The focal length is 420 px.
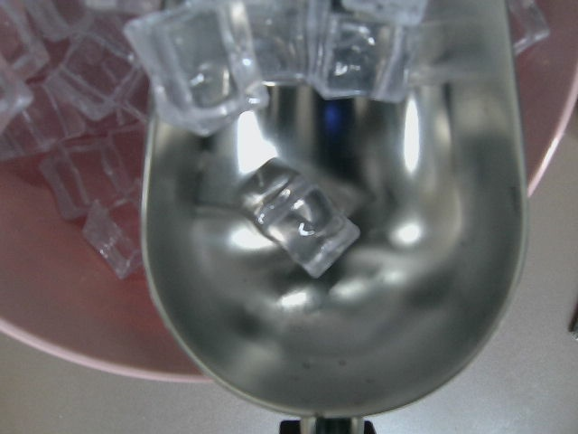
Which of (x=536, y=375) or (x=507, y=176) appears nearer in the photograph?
(x=507, y=176)

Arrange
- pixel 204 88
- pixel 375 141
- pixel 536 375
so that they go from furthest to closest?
1. pixel 536 375
2. pixel 375 141
3. pixel 204 88

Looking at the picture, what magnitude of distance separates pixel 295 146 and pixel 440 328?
0.232 feet

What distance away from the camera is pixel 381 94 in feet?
0.399

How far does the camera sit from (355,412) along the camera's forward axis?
116 mm

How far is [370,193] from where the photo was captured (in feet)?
0.438

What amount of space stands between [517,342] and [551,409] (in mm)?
94

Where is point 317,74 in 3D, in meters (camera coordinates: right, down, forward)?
(0.008, -0.040, 0.117)

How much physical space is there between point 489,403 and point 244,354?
11.14 inches

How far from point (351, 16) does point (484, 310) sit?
0.301 ft

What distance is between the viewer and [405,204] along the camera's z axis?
5.22 inches

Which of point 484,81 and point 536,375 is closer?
point 484,81

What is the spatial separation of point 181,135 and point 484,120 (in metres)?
0.090

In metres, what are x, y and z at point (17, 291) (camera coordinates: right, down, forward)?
(-0.078, 0.022, 0.120)

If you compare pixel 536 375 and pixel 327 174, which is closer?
pixel 327 174

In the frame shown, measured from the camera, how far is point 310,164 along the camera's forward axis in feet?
0.428

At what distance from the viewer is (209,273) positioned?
126mm

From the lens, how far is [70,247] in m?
0.144

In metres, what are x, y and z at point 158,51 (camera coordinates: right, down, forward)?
(-0.032, -0.040, 0.101)

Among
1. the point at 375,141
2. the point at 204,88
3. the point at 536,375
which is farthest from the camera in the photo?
the point at 536,375

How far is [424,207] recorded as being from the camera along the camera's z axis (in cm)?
13.2

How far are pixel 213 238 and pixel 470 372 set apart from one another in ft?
0.854

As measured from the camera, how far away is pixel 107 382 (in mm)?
240
